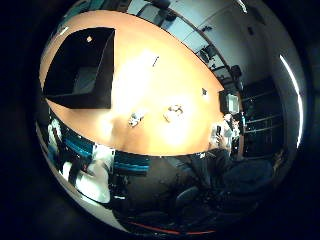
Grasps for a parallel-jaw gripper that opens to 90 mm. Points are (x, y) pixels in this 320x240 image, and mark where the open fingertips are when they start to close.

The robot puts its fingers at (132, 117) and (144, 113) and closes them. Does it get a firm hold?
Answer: No

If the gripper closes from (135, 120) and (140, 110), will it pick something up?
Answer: No

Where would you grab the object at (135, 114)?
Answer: [[134, 111], [141, 119]]

